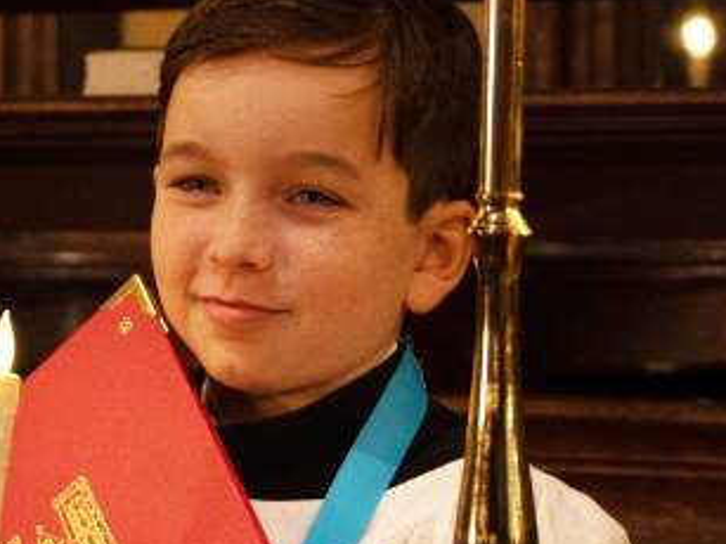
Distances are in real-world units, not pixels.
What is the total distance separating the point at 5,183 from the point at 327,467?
1.79 m

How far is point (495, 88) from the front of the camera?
131cm

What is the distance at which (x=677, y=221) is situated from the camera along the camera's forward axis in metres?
2.83

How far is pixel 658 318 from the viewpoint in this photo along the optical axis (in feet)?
15.1

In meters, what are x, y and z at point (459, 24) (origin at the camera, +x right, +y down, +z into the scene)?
(0.05, -0.14, 1.66)

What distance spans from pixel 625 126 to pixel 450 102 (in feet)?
3.21

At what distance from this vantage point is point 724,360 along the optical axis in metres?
4.61

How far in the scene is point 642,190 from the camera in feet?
9.23

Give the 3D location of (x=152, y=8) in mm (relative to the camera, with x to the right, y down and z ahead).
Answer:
(-241, -302, 3328)

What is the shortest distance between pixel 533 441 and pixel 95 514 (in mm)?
1247

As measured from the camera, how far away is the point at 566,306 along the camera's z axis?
182 inches

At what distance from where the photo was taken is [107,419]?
151 cm

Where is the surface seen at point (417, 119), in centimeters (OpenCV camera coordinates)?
(3, -8, 161)

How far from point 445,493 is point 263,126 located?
224 millimetres

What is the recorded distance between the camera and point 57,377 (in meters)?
1.53

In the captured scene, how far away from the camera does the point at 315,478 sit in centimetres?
162

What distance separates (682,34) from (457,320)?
229 centimetres
